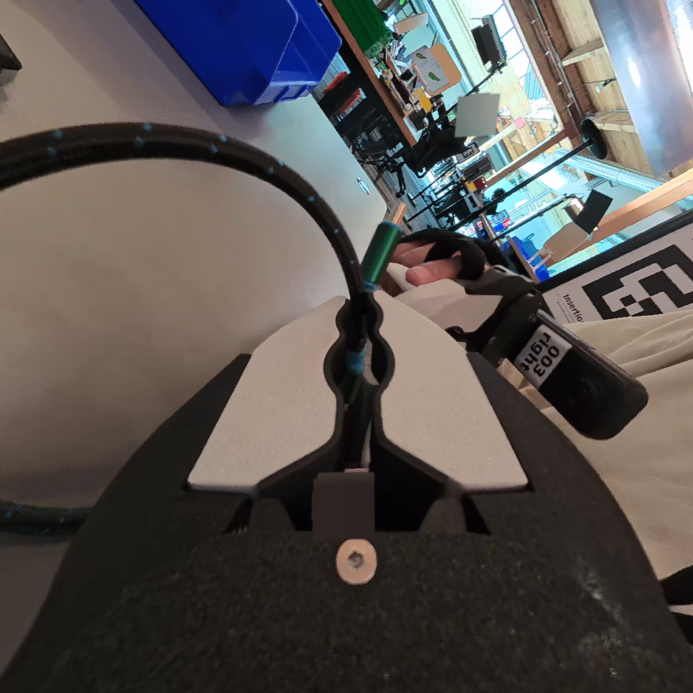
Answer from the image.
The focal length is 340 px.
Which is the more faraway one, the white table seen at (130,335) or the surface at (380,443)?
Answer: the white table seen at (130,335)
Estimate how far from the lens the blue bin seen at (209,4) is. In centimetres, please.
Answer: 25.6 cm
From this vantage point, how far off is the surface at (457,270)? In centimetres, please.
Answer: 20.8 cm
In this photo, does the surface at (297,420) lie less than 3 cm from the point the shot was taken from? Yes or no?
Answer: no
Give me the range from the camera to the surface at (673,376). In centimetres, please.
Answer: 27.4 cm
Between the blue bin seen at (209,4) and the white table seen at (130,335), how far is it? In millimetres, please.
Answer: 283 mm
